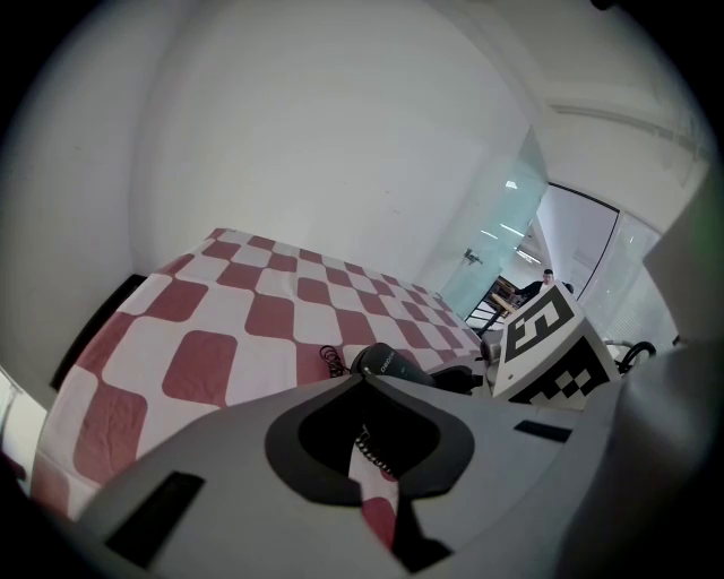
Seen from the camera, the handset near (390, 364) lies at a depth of 15.8 cm.
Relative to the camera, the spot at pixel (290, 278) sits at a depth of 32.9 cm.
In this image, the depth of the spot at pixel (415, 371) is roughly 16.5 cm.
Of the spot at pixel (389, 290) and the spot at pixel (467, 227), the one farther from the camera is the spot at pixel (467, 227).
